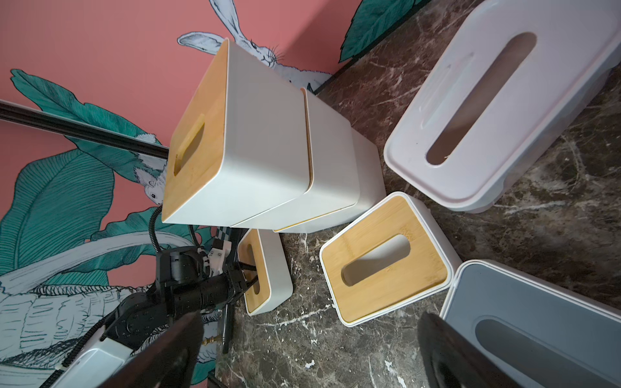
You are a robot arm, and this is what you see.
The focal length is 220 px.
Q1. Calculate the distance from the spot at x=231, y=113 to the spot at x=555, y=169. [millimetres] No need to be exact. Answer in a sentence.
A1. Going straight from the spot at x=231, y=113 to the spot at x=555, y=169 covers 335 millimeters.

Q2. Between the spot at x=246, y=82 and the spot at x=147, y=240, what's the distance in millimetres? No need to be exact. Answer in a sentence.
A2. The distance from the spot at x=246, y=82 to the spot at x=147, y=240 is 744 millimeters.

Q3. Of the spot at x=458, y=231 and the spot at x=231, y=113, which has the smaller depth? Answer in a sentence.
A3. Between the spot at x=458, y=231 and the spot at x=231, y=113, the one that comes first in depth is the spot at x=231, y=113.

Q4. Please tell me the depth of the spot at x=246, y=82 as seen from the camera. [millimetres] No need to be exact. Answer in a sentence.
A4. By my estimate, the spot at x=246, y=82 is 196 millimeters from the camera.

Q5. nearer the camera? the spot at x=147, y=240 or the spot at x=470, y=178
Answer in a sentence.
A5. Between the spot at x=147, y=240 and the spot at x=470, y=178, the one closer to the camera is the spot at x=470, y=178.

